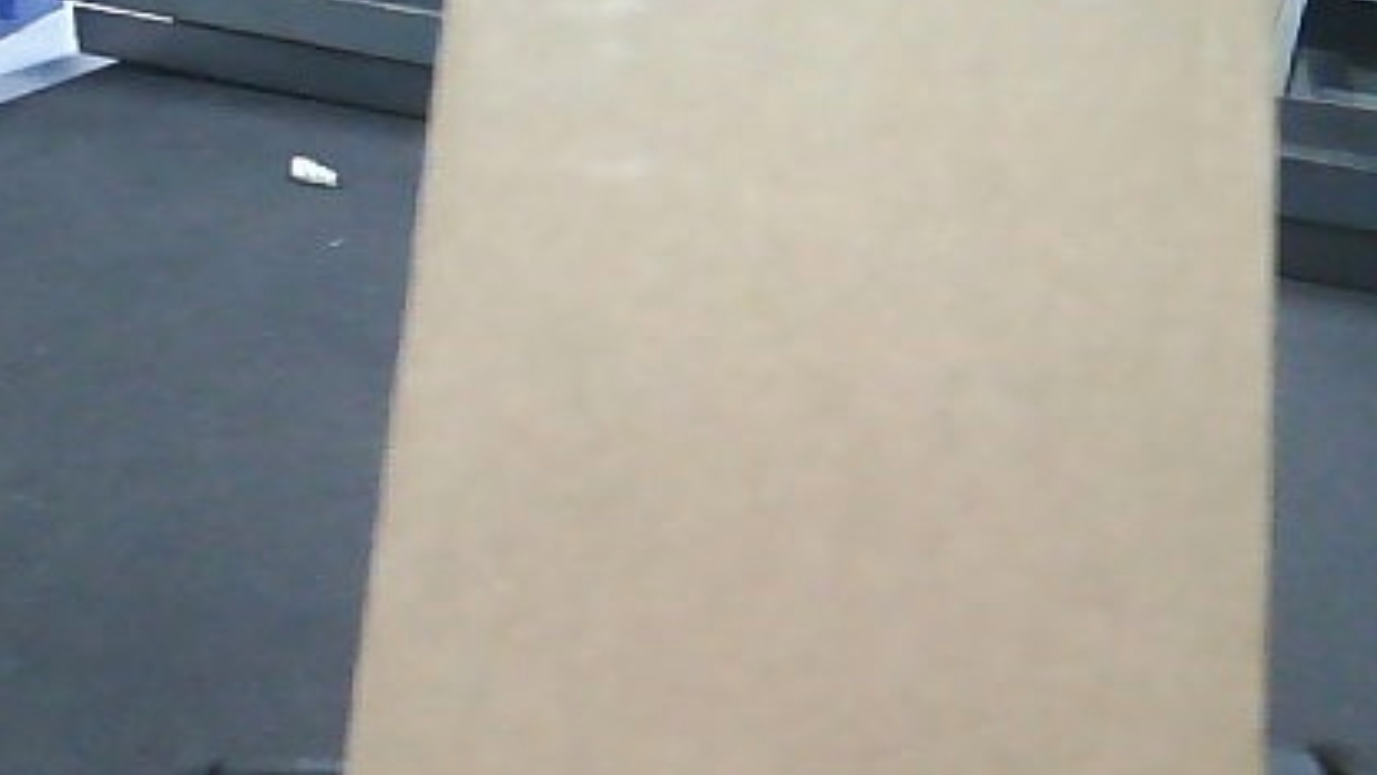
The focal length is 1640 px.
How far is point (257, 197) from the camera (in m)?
1.083
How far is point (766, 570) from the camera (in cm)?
8.5
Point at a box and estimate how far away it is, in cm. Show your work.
Position in the image: (826, 507)
Endpoints: (386, 462), (1267, 477)
Apparent span = sqrt((1267 - 386)**2 + (477 - 462)**2) = 881 px
Real span ~ 4.6 cm
Depth = focal length * real span / apparent span = 1640 * 4.6 / 881 = 8.6 cm
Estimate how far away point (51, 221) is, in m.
1.023
